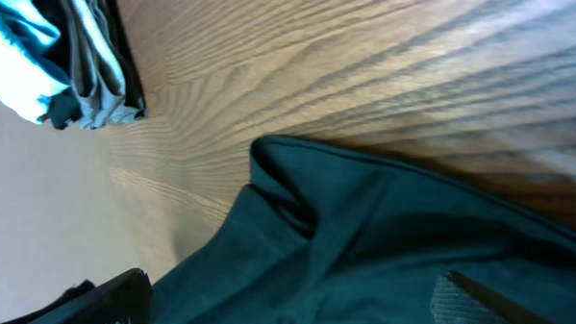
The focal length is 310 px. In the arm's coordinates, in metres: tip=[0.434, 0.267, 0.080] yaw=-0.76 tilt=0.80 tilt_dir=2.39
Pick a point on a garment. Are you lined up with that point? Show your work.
Garment: pixel (350, 225)
Where the gripper would land if lowered vertically: (422, 191)
Offset right in the picture ≈ -0.038 m
Offset up in the picture ≈ -0.037 m
Picture right, in the arm's axes = (cos(yaw), sin(yaw)) = (cos(-0.76), sin(-0.76)) = (0.725, -0.689)
Picture up, in the arm's axes = (-sin(yaw), cos(yaw)) = (0.689, 0.725)
Move = offset right · picture right + offset up · picture up = -0.038 · (0.725, -0.689) + (-0.037) · (0.689, 0.725) = (-0.053, -0.001) m
Goal = tip + move = (0.434, 0.267) + (-0.053, -0.001) = (0.381, 0.266) m
Distance to move = √((-0.053)² + (-0.001)²) = 0.053 m
Lined up (within 0.02 m)? 0.053 ≥ 0.02, so no
